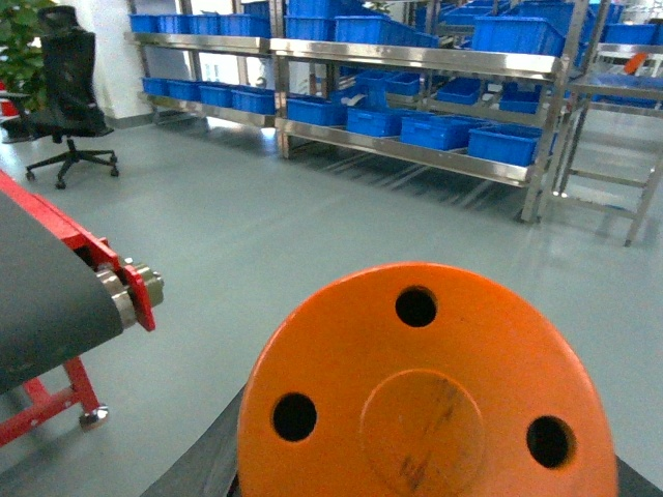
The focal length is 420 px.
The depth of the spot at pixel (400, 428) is 72 mm.
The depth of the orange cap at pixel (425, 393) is 75 mm.
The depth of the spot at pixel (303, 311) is 83 mm.
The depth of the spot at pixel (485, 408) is 73 mm.
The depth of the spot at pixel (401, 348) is 78 mm.
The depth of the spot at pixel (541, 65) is 2009 mm.
